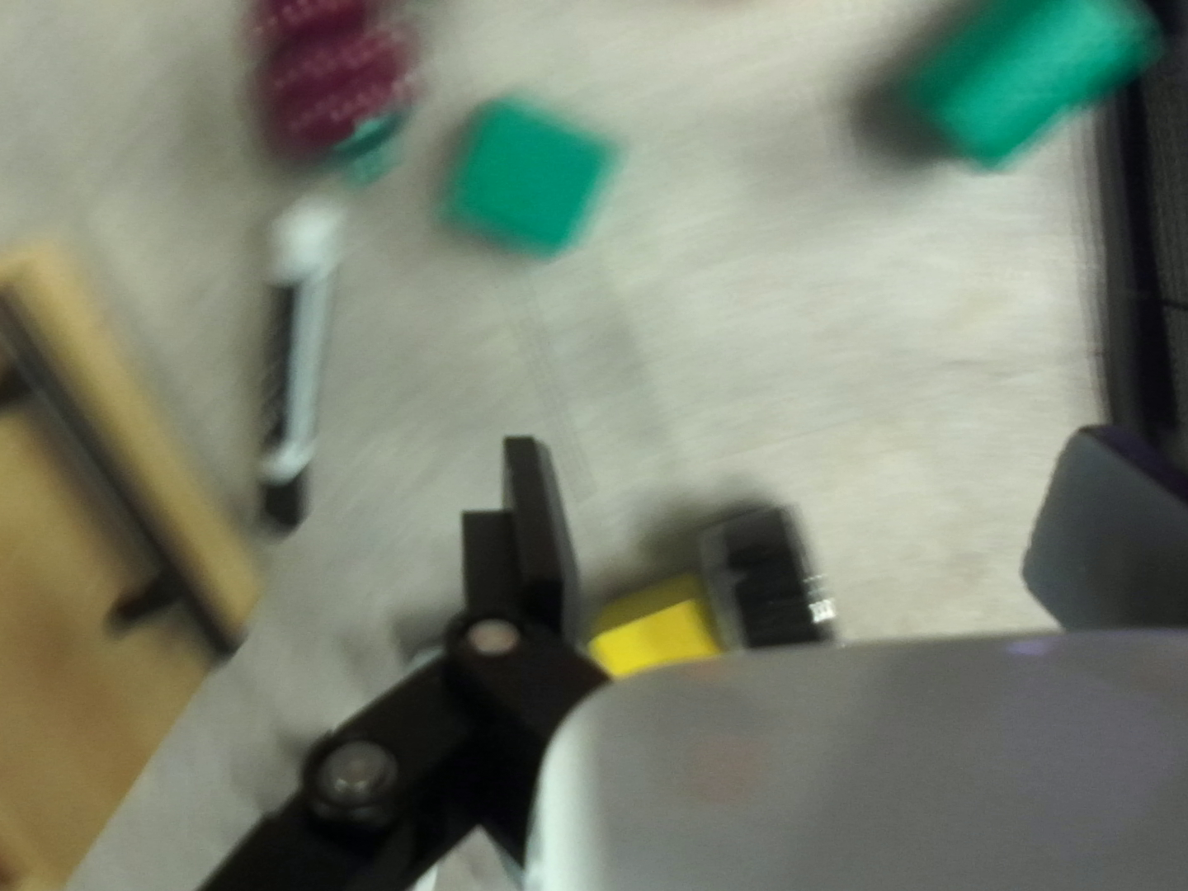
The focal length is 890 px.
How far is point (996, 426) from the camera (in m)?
0.29
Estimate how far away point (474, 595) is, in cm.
12.3
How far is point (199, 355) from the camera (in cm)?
33.6
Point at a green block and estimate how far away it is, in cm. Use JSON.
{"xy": [1042, 54], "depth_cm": 21.9}
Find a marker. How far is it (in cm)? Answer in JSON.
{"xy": [305, 236], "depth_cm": 29.3}
